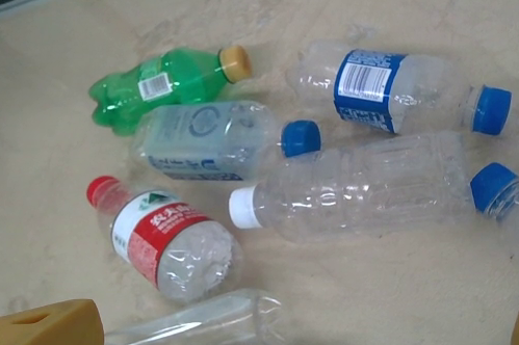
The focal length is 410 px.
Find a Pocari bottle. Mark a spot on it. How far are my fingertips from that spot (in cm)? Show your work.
Where the fingertips would meet: at (306, 319), depth ≈ 9.4 cm
Pocari bottle: at (390, 91), depth ≈ 27.1 cm
Forward = object depth - fingertip depth = 27.1 - 9.4 = 17.7 cm
Right of the fingertips ≈ 5.7 cm
Down from the fingertips ≈ -8.7 cm
Distance = √(forward² + right² + down²) = √(17.7² + 5.7² + (-8.7)²) = 20.5 cm
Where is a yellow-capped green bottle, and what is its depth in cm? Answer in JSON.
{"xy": [186, 75], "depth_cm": 36.2}
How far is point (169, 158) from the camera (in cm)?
32.9
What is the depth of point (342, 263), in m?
0.293
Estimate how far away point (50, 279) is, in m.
0.398
